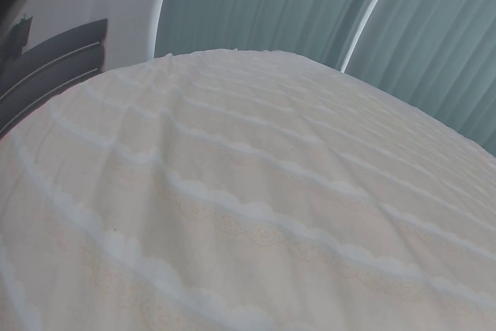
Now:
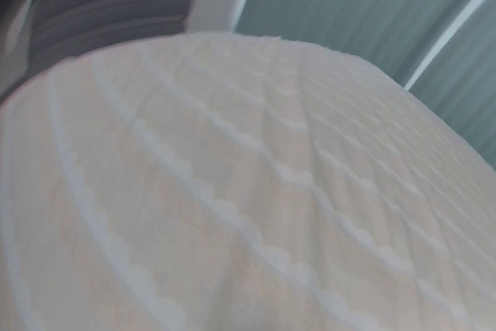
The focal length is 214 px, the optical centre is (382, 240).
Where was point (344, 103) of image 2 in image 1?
[242, 101]
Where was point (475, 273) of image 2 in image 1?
[468, 283]
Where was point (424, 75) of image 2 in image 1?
[357, 52]
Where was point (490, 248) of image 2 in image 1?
[478, 231]
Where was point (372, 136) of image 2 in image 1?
[279, 130]
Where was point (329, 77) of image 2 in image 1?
[230, 78]
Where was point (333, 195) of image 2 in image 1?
[189, 254]
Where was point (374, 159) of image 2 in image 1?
[276, 161]
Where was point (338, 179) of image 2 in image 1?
[203, 218]
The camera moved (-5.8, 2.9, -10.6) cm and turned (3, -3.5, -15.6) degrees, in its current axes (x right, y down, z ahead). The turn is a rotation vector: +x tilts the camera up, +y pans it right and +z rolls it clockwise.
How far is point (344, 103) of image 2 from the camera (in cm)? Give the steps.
Same point in image 1: (242, 101)
Lens distortion: too large to triangulate
Depth by eye ~ 38.5 cm
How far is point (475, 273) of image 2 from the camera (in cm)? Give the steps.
Same point in image 1: (468, 283)
Lens distortion: too large to triangulate
Depth by eye ~ 30.9 cm
